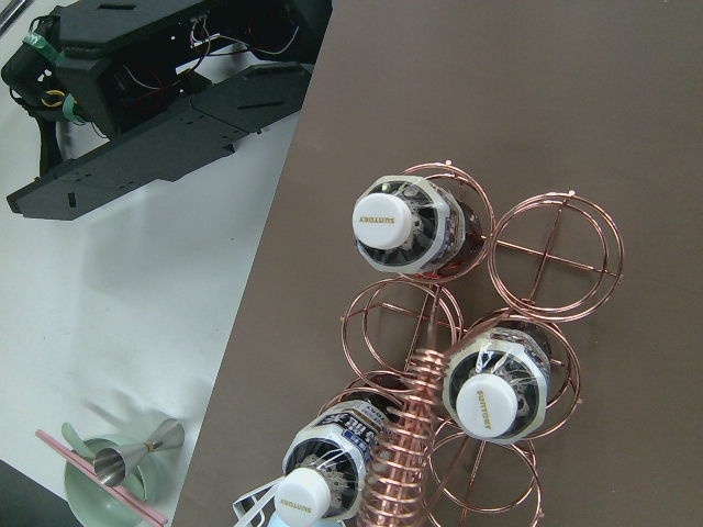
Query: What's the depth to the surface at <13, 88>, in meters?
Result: The depth is 0.625 meters.
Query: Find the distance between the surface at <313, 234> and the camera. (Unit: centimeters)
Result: 51.5 centimeters or so.
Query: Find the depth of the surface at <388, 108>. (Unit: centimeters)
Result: Approximately 49.0 centimeters.
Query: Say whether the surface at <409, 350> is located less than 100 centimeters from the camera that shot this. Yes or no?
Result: Yes.
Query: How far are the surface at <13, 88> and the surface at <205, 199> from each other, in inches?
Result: Somewhere around 10.4 inches.
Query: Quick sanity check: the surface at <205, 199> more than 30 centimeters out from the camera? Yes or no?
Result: Yes.
